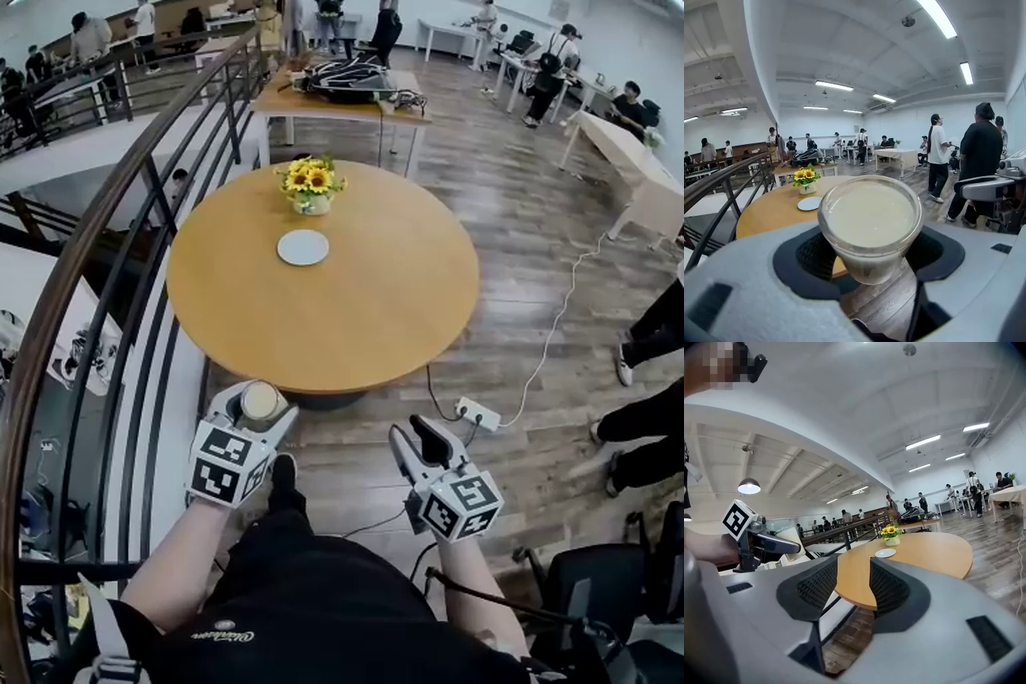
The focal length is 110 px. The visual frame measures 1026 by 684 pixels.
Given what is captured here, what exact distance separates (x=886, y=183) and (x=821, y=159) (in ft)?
5.96

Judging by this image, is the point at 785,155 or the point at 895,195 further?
the point at 785,155

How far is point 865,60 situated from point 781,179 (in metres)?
4.24

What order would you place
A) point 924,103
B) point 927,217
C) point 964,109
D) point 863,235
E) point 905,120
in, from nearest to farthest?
point 863,235 < point 927,217 < point 964,109 < point 924,103 < point 905,120

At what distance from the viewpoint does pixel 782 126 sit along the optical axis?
5.08 metres

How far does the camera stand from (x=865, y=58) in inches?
96.19

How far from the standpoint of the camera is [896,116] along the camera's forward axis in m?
5.24

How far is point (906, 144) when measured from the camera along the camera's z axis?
500.2cm

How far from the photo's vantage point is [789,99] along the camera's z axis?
4473mm

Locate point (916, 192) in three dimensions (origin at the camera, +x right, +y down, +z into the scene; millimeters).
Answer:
(1299, 475, 2173)

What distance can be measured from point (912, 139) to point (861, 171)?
297.0 cm

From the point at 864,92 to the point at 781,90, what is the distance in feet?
11.63

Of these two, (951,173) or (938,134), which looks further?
(951,173)

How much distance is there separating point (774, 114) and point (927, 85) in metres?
5.91

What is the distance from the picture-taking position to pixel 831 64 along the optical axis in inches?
104.26

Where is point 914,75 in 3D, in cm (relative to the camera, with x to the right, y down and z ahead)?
(219.2, -367.7, 309.2)

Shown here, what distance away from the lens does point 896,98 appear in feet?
14.76

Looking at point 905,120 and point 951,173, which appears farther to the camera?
point 905,120

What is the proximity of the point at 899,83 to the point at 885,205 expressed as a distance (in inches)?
219.84

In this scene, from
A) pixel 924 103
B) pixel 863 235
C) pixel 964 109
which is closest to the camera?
pixel 863 235

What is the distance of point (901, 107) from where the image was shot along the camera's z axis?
4926mm

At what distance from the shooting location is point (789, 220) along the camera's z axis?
1.645ft

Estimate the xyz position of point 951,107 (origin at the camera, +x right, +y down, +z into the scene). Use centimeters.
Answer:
(380.0, -253.0, 309.1)
